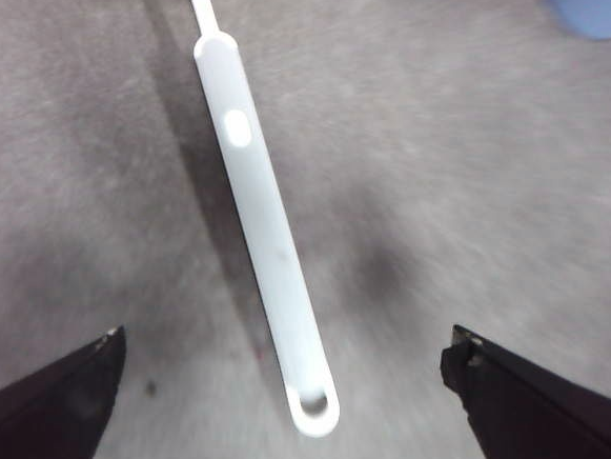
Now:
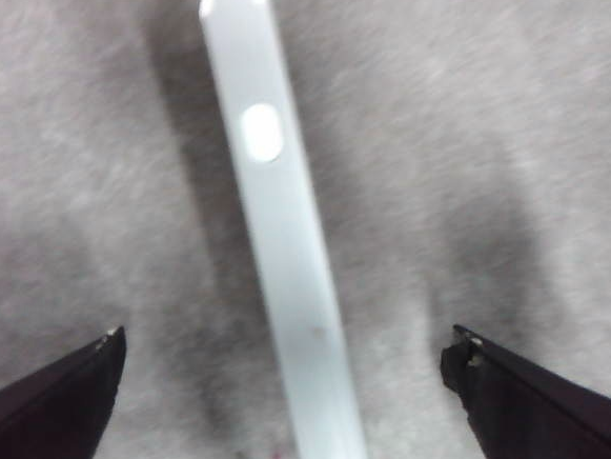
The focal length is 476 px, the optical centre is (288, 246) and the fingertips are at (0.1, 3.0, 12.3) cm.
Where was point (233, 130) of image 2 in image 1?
[219, 127]
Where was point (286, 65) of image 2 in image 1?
[249, 91]
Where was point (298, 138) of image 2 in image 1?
[261, 134]
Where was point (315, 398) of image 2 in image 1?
[284, 307]
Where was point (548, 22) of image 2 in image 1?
[419, 60]
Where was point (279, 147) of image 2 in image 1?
[249, 139]
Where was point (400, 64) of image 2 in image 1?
[324, 88]
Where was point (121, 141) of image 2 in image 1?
[137, 144]
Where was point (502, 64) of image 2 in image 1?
[390, 86]
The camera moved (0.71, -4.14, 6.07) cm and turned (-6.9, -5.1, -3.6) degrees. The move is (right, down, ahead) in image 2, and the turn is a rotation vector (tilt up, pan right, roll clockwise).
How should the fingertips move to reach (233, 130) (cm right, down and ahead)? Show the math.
Same point in image 1: (219, 127)
Lens distortion: small
Corrected for the turn = (219, 127) rotated by (6.9, 5.1, 3.6) degrees = (270, 62)
Shift in y = 62 − 130 = -68 px
Pixels from centre = 62 − 246 = -184 px
Depth = (focal length × move down − pixels from centre × move ahead) / shift = (476 × (-4.14) − (-184) × 6.07) / (-68) = (-1970.64 − (-1116.88)) / (-68) = -853.76 / (-68) = 12.6 cm
Right of the camera = (x − centre x) × depth / focal length = (233 − 288) × 12.6 / 476 = -1.5 cm
Down from the camera = (y − centre y) × depth / focal length = (130 − 246) × 12.6 / 476 = -3.1 cm
From the fingertips = (right, down, depth) − fingertips = (-1.5, -3.1, 12.6) − (0.1, 3.0, 12.3) = (-1.6, -6.1, 0.3) cm
Would closing now pinch that exact spot? no
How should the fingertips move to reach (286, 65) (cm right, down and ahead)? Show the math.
Same point in image 1: (249, 91)
Lens distortion: small
Corrected for the turn = (249, 91) rotated by (6.9, 5.1, 3.6) degrees = (303, 24)
Shift in y = 24 − 65 = -41 px
Pixels from centre = 24 − 246 = -222 px
Depth = (focal length × move down − pixels from centre × move ahead) / shift = (476 × (-4.14) − (-222) × 6.07) / (-41) = (-1970.64 − (-1347.54)) / (-41) = -623.1 / (-41) = 15.2 cm
Right of the camera = (x − centre x) × depth / focal length = (286 − 288) × 15.2 / 476 = -0.1 cm
Down from the camera = (y − centre y) × depth / focal length = (65 − 246) × 15.2 / 476 = -5.8 cm
From the fingertips = (right, down, depth) − fingertips = (-0.1, -5.8, 15.2) − (0.1, 3.0, 12.3) = (-0.2, -8.8, 2.9) cm
Would closing now pinch that exact spot? no
